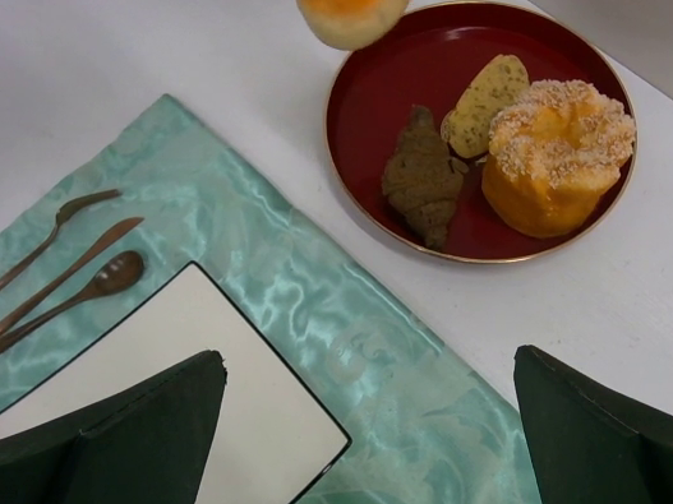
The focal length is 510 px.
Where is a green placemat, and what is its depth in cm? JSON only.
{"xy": [432, 491], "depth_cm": 39.8}
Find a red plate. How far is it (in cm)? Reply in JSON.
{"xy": [427, 60], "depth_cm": 53.5}
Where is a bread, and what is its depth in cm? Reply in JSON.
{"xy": [347, 15], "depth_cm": 32.6}
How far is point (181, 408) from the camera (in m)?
0.12
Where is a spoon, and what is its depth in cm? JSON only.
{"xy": [123, 271], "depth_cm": 44.7}
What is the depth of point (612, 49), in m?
0.54
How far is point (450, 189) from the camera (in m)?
0.44
